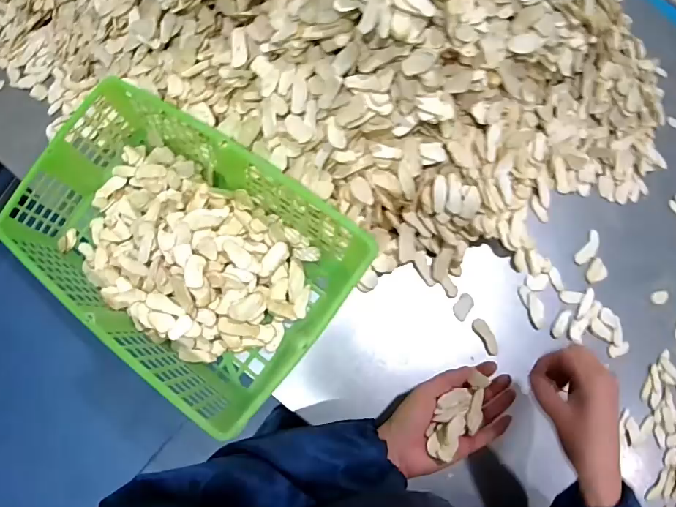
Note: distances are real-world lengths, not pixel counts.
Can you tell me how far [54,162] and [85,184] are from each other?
0.192 ft

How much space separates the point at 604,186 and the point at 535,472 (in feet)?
1.227

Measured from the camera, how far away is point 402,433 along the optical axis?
0.381 m

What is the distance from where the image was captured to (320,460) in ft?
1.135

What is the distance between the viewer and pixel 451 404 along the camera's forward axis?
39.0 centimetres

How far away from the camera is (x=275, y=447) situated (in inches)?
14.18

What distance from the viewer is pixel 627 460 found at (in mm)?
433

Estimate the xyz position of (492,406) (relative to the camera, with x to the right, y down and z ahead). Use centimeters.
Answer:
(15.4, 14.0, 40.0)

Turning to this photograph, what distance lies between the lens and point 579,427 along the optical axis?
11.76 inches

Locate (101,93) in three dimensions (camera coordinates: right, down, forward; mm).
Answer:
(-247, -187, 425)

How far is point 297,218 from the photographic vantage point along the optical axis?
1.534ft

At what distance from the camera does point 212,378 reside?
0.434 meters

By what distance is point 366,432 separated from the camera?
1.232 ft

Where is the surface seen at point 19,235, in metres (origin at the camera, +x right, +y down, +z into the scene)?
(-0.329, -0.032, 0.388)
